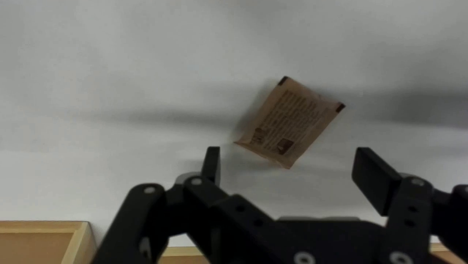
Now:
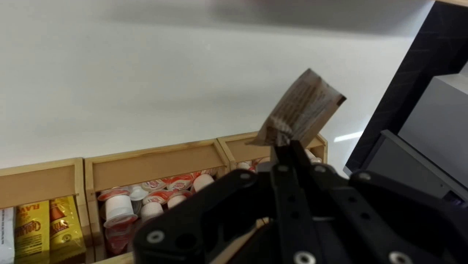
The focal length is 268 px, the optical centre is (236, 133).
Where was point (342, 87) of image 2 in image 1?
out of view
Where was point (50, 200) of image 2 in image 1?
out of view
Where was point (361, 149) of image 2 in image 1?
out of view
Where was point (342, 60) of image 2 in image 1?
out of view
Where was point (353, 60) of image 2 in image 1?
out of view
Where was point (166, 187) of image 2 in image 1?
out of view
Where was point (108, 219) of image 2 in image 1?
out of view
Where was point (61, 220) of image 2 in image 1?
out of view
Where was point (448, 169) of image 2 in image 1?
out of view
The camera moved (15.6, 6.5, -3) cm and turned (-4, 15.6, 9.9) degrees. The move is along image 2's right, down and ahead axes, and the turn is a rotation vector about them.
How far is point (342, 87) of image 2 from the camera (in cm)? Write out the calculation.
In image 1: out of view, so can't triangulate
Depth by eye ≈ 41.7 cm
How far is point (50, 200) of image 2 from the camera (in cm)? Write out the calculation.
In image 1: out of view, so can't triangulate
Depth by eye ≈ 27.6 cm
